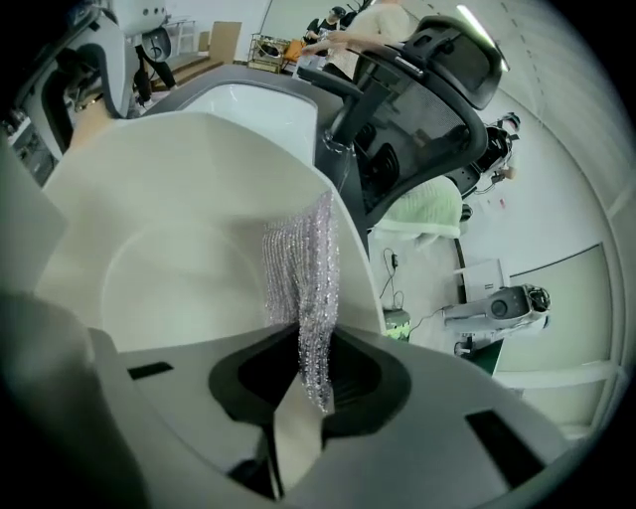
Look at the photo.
Input: Quick one: how much further out is the point at [446, 216] than the point at [397, 127]?
Output: 13.9 centimetres
Input: Quick one: how much further out is the point at [352, 132] than the point at [294, 171]?
Output: 14.1 centimetres
Input: Quick one: how much further out is the point at [390, 316] than the point at [357, 332]?
Output: 82.6 centimetres
